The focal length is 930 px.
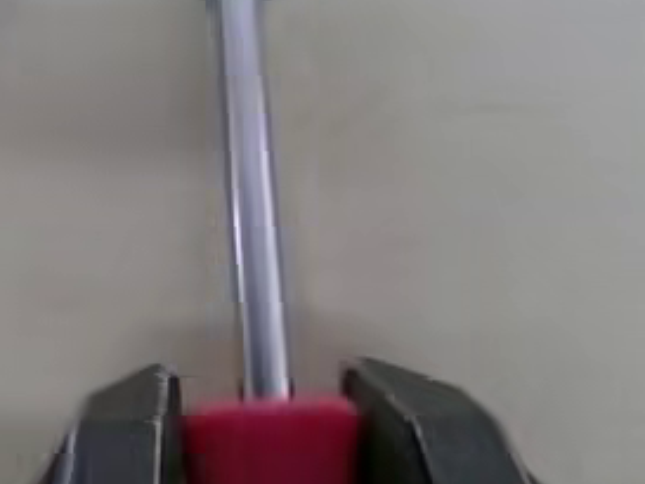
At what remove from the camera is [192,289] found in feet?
0.36

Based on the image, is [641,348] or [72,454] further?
[641,348]

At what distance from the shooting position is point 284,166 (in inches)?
4.70

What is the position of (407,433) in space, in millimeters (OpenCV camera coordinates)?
(7, 16, 79)

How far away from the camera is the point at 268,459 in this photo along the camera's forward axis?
8.3 cm

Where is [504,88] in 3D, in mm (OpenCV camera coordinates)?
(23, -20, 129)

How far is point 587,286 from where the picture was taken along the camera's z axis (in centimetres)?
11.5

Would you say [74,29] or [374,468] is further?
[74,29]

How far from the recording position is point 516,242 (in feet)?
0.39

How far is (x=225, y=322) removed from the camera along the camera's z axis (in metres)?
0.11

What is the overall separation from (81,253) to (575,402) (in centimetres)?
6.0

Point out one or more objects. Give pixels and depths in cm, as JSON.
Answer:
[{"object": "screwdriver", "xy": [244, 128], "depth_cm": 11.4}]

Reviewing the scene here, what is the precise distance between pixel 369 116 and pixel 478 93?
0.01m

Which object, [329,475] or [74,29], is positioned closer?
[329,475]

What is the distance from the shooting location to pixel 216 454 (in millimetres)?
84

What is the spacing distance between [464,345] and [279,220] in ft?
0.09

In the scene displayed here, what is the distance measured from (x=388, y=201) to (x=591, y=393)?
0.03 meters

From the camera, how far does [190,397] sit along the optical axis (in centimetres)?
10.3
